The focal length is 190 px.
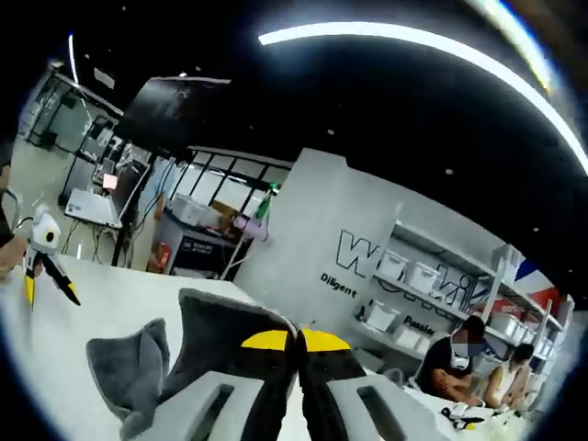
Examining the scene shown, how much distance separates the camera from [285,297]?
77.8cm

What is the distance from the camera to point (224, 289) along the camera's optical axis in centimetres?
61.2

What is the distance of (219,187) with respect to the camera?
86.25 inches

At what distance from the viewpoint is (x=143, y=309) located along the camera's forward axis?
0.324 meters

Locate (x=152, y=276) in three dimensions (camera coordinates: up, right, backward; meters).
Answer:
(-0.117, -0.427, -0.454)

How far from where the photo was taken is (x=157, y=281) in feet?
1.466

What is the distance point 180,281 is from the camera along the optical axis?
51.7cm

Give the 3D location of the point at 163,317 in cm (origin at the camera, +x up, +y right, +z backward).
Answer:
(-18.7, -30.6, -34.3)

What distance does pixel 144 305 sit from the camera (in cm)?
33.6

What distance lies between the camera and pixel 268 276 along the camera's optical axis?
93.3 cm

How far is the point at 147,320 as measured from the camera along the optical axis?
30.3 cm
